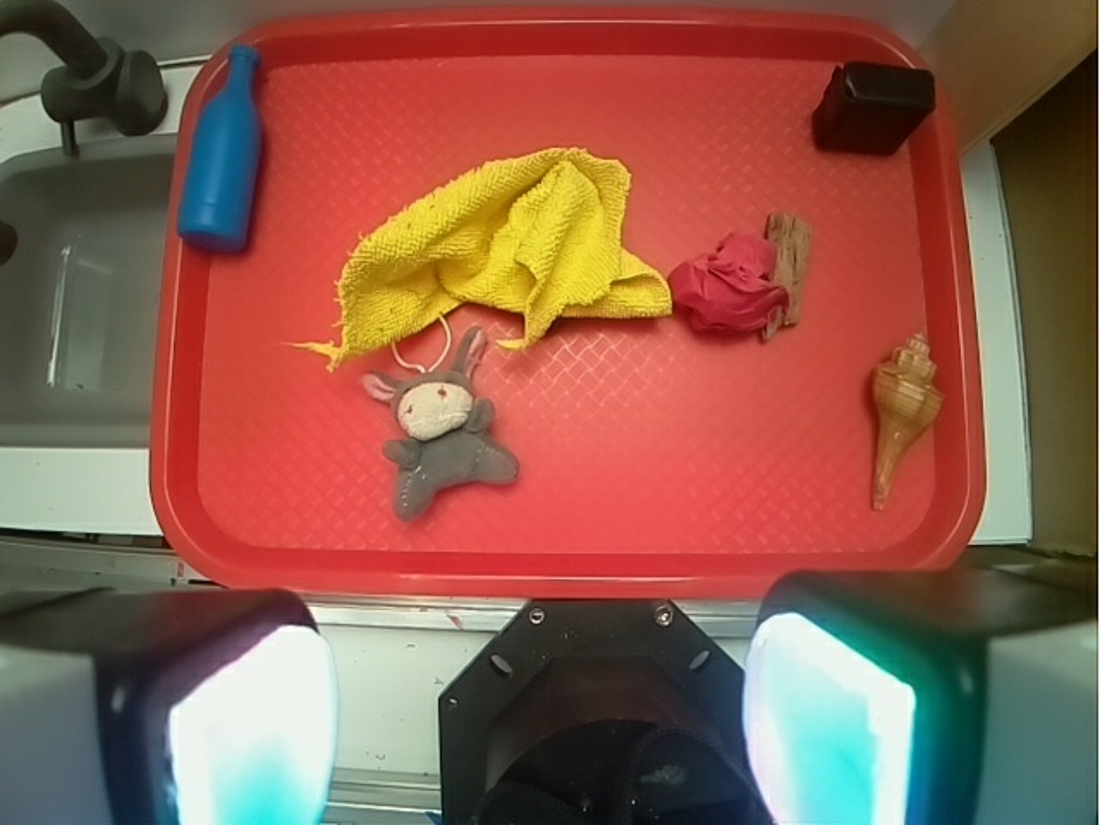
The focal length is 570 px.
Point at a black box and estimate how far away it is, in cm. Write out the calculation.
Pixel: (875, 107)
Endpoints: (868, 155), (877, 65)
Apparent size = √((877 − 868)² + (155 − 65)²) = 90 px
Real size ≈ 4.4 cm
Depth = focal length × real size / apparent size = 570 × 4.4 / 90 = 27.9 cm
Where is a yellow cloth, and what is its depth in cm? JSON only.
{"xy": [501, 250], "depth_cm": 27.9}
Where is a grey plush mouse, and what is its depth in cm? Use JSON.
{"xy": [440, 430], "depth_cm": 27.0}
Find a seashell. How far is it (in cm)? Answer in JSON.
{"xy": [899, 413], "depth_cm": 26.5}
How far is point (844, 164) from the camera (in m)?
0.29
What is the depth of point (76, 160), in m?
0.32
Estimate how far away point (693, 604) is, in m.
0.27
